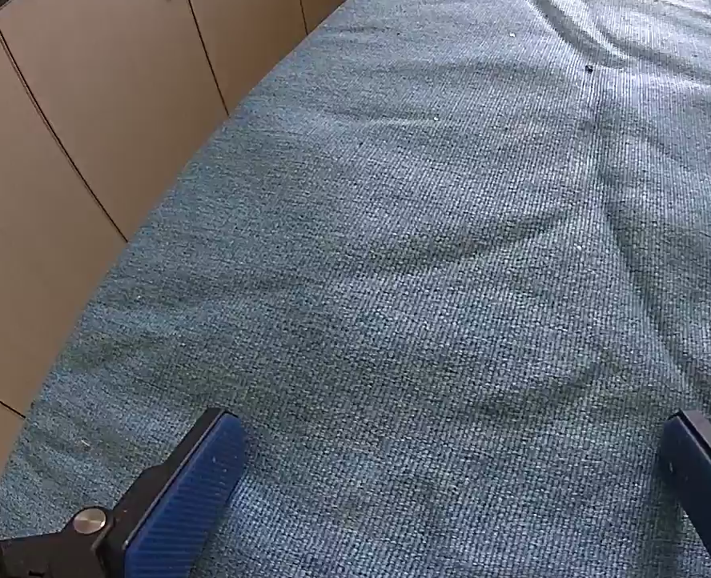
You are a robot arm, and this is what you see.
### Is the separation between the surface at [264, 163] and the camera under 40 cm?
yes

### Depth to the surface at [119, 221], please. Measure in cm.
87.0 cm

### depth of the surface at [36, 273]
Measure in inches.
27.8 in

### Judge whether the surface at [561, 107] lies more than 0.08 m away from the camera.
yes

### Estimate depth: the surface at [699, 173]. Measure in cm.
14.1 cm

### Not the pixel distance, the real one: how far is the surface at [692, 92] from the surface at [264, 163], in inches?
7.2 in

